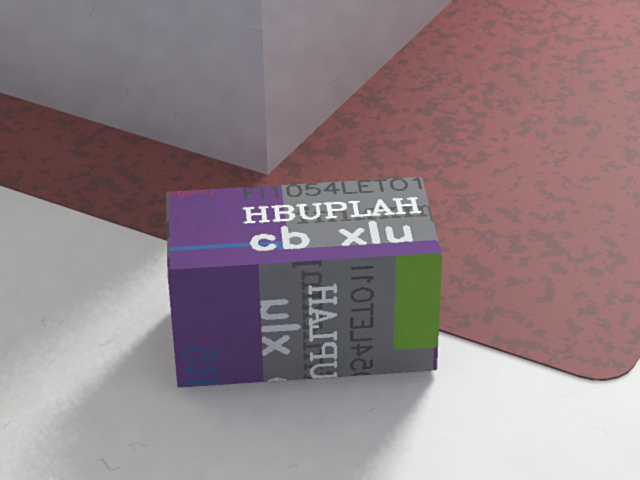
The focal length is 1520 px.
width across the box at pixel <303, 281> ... 3.1 inches.
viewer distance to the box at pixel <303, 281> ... 17.4 inches.
